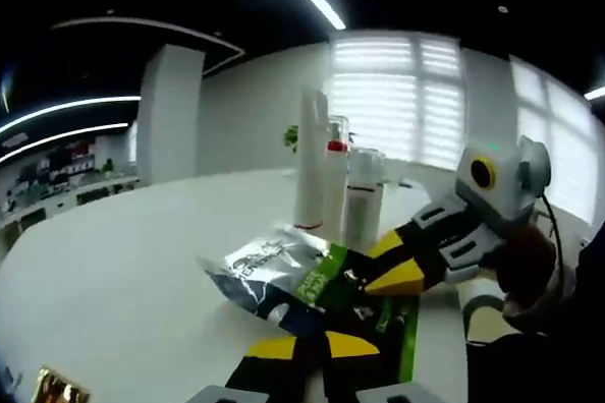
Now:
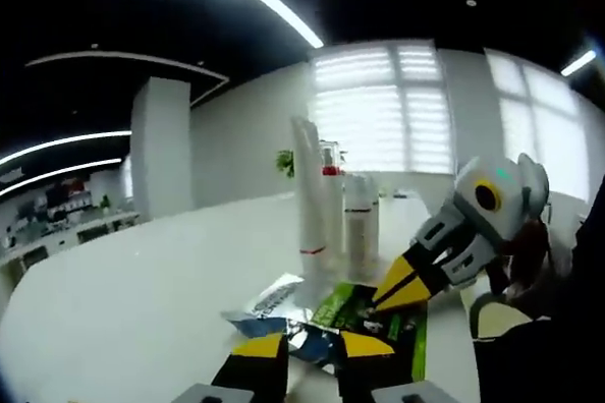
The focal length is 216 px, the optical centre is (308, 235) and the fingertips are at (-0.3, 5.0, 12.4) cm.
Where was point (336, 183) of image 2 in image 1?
[341, 160]
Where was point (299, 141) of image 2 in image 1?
[307, 113]
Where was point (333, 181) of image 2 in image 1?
[338, 157]
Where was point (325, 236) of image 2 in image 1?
[322, 213]
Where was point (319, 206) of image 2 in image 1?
[320, 181]
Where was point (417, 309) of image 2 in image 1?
[409, 299]
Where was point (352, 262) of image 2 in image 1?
[349, 241]
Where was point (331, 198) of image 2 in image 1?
[334, 175]
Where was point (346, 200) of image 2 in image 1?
[349, 179]
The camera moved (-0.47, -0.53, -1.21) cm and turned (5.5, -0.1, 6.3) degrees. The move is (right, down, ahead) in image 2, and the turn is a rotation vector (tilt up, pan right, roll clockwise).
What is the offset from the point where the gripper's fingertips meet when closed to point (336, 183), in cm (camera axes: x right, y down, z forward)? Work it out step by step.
Same point in image 1: (341, 160)
Lens distortion: small
Corrected for the turn = (341, 160) rotated by (-5.5, 0.1, -6.3) degrees = (333, 179)
Shift in y = 179 − 183 = -4 px, too small to triangulate
Depth by eye ≈ 29.2 cm
Right of the camera ≈ 3.9 cm
Down from the camera ≈ -7.3 cm
From the fingertips = (right, down, depth) − fingertips = (3.9, -7.3, 29.2) − (-0.3, 5.0, 12.4) = (4.2, -12.3, 16.8) cm
If I closed now, would that point be between the fingertips? no
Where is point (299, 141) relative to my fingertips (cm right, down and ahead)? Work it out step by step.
Same point in image 1: (307, 113)
Lens distortion: too large to triangulate
Depth by eye ≈ 21.3 cm
Right of the camera ≈ -0.9 cm
Down from the camera ≈ -9.9 cm
From the fingertips = (right, down, depth) − fingertips = (-0.9, -9.9, 21.3) − (-0.3, 5.0, 12.4) = (-0.6, -14.9, 8.9) cm
If I closed now, would that point be between the fingertips? no
